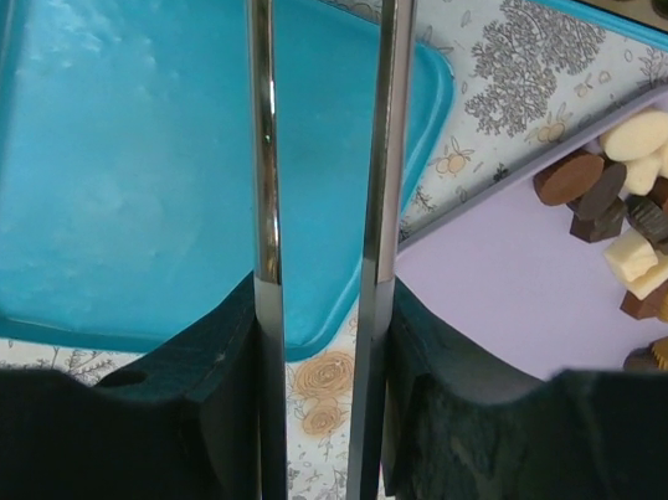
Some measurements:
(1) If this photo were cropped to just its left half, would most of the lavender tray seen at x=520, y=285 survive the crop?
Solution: no
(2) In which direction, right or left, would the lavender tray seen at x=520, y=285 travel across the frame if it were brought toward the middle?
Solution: left
